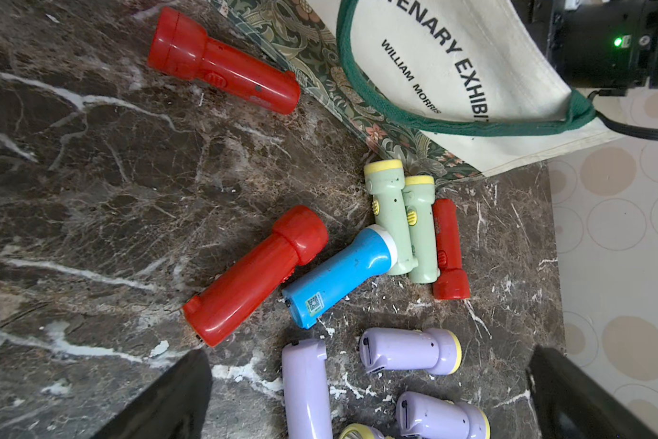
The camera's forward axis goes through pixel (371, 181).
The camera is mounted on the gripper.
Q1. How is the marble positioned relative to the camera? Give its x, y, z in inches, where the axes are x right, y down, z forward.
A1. -7.5, -0.2, 9.0

